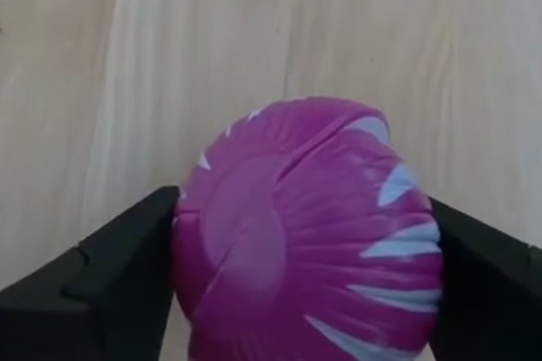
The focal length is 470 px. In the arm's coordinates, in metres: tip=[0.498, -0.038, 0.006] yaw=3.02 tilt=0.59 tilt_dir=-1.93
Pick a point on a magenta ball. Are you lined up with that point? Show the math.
Magenta ball: pixel (310, 259)
Going straight down, the gripper lands at: (294, 213)
Error right in the image ≈ -0.006 m, ignoring height (the point only appears right of the landing spot because of the viewpoint)
Error up in the image ≈ -0.009 m
Image right, in the arm's axes = (cos(yaw), sin(yaw)) = (cos(3.02), sin(3.02)) = (-0.993, 0.121)
Image up, in the arm's axes = (-sin(yaw), cos(yaw)) = (-0.121, -0.993)
Move = error right × image right + error up × image up = -0.006 × (-0.993, 0.121) + (-0.009) × (-0.121, -0.993) = (0.007, 0.008) m
Goal = tip + move = (0.498, -0.038) + (0.007, 0.008) = (0.505, -0.030) m
Distance to move = √(0.007² + 0.008²) = 0.011 m
Lined up (within 0.02 m)? 0.011 < 0.02, so yes
